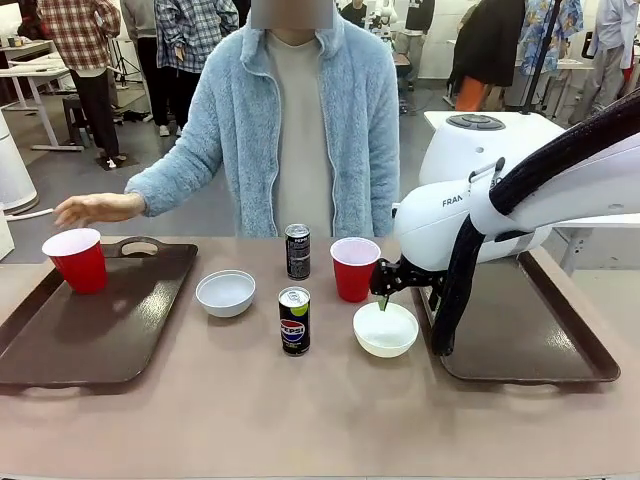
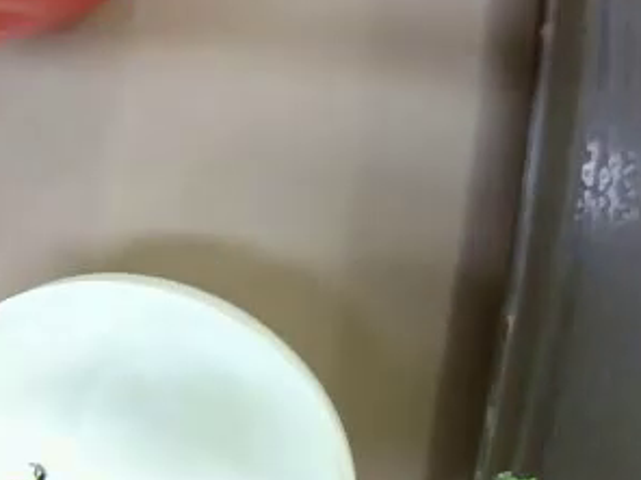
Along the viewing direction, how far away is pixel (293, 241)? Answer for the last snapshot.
approx. 208 millimeters

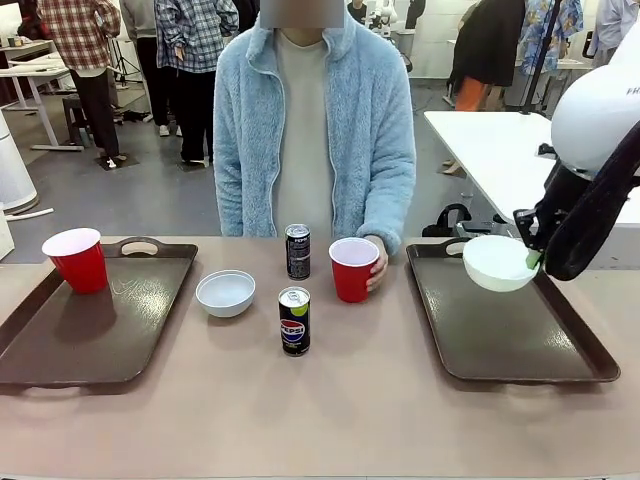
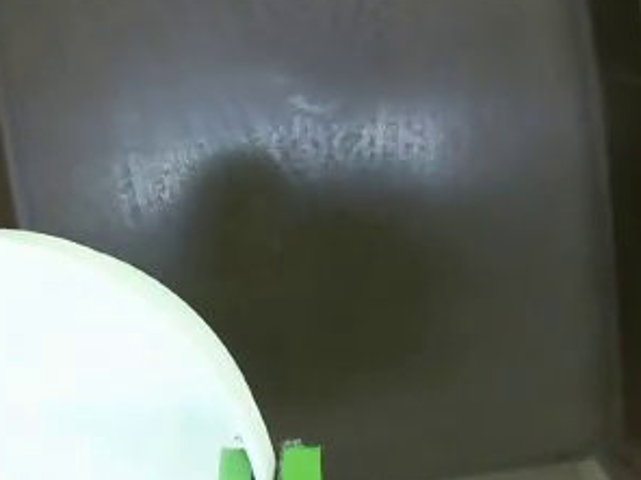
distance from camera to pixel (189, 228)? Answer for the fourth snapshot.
approx. 318 millimeters

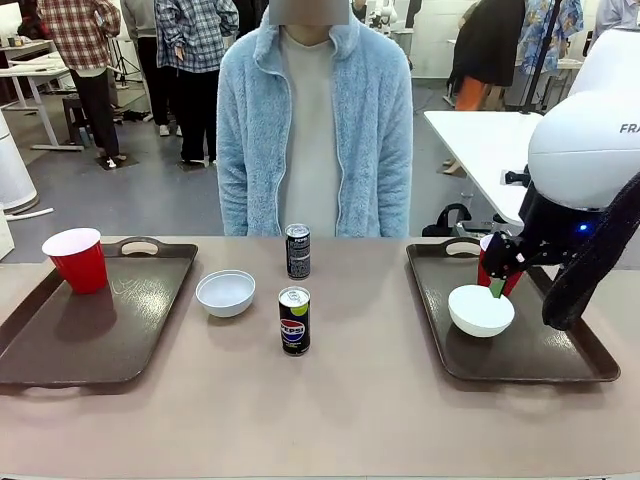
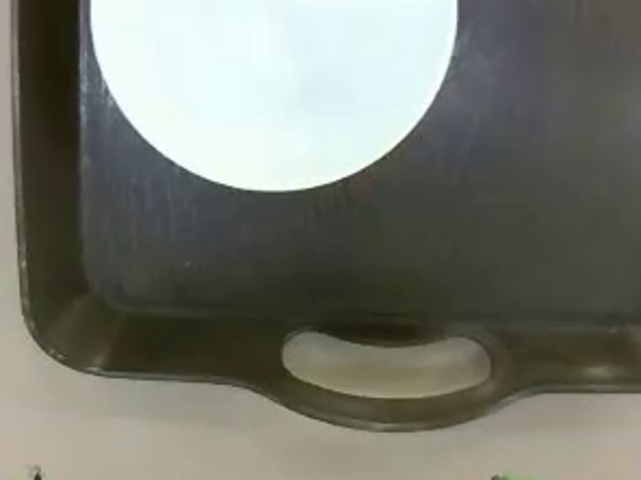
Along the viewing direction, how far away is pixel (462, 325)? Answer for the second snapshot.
approx. 210 millimeters

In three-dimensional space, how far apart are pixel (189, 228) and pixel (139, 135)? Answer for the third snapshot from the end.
approx. 44 millimeters

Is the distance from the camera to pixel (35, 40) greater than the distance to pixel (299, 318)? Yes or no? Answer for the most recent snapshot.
no

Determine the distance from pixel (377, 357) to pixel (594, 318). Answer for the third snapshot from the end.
approx. 94 millimeters

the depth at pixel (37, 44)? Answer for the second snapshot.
approx. 201 millimeters

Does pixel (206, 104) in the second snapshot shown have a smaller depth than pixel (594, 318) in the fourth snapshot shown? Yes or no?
yes

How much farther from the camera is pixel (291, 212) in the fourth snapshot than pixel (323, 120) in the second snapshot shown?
113 millimeters

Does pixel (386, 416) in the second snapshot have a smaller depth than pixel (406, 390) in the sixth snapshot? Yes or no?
yes

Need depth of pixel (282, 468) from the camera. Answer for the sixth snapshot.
approx. 333 millimeters

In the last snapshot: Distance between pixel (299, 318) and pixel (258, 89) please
approx. 112 millimeters

